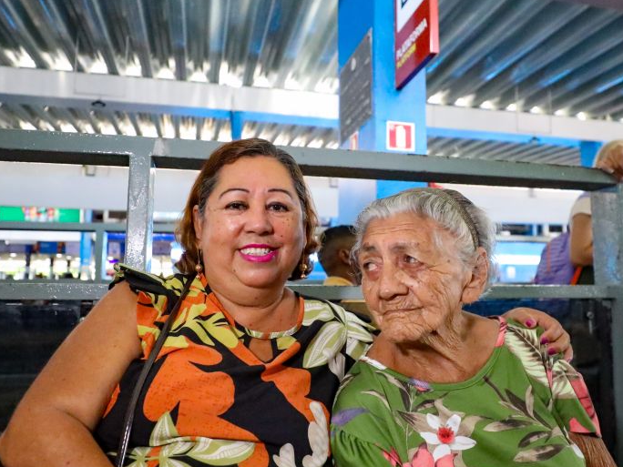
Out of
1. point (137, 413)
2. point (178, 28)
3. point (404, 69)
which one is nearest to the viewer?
point (137, 413)

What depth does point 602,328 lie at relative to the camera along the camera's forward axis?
1629 millimetres

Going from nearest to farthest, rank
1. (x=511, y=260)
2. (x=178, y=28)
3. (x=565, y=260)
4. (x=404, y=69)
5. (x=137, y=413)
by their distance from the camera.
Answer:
(x=137, y=413)
(x=565, y=260)
(x=404, y=69)
(x=178, y=28)
(x=511, y=260)

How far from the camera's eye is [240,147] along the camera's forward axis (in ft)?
4.46

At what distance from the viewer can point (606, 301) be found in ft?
5.35

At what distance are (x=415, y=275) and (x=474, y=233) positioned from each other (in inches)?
8.4

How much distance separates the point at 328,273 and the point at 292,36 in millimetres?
3702

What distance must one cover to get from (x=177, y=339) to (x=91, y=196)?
7874mm

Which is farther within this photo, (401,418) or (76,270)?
(76,270)

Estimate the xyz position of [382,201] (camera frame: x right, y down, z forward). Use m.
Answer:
(0.19, -0.08, 1.32)

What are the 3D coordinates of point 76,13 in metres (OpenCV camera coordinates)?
(-2.51, -2.36, 5.44)

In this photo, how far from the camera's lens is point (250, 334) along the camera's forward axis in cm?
126

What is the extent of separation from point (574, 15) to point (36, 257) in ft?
38.1

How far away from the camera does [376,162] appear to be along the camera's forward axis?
1.44m

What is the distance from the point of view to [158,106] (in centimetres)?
716

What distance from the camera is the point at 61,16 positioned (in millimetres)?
5511

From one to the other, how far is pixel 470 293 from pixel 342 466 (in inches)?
21.2

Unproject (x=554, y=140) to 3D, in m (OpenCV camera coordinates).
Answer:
(4.26, -1.63, 8.63)

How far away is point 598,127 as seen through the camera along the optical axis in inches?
335

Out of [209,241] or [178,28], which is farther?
[178,28]

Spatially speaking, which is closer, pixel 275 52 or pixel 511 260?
pixel 275 52

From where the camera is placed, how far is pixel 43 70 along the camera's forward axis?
22.2 ft

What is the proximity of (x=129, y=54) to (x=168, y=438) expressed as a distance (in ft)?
21.1
